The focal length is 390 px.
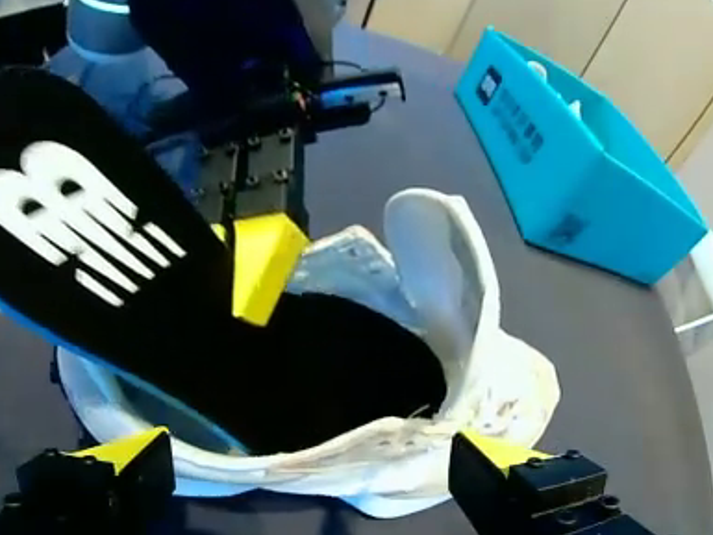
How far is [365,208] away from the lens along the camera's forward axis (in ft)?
1.16

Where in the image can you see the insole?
(100,263)

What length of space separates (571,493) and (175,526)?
190 millimetres

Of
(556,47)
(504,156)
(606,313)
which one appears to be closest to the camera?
(606,313)

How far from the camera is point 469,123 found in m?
0.56

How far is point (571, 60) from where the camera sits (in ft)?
6.17

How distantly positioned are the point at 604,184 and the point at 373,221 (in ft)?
0.81

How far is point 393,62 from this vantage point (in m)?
0.64

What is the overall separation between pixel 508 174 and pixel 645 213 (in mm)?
184

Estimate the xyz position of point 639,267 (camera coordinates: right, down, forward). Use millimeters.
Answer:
(407, -8, 451)

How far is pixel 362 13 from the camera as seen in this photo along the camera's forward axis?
159.6 cm

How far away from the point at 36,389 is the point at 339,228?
0.26 metres

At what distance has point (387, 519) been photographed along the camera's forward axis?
0.639 ft

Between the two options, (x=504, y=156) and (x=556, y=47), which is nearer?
(x=504, y=156)

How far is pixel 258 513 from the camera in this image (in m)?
0.17

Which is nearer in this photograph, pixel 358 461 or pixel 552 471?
pixel 552 471

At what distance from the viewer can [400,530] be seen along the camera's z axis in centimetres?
19.3

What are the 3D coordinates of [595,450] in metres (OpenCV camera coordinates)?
(0.220, 0.157, 0.274)
